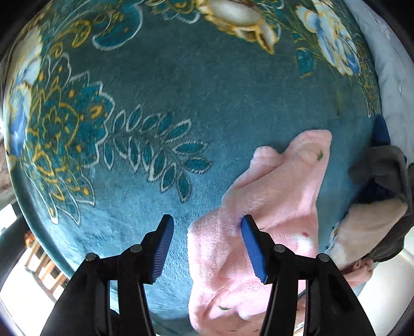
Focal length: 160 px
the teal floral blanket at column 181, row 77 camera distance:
0.130 m
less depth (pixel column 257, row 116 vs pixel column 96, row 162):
pixel column 96, row 162
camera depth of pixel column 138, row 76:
0.117 m
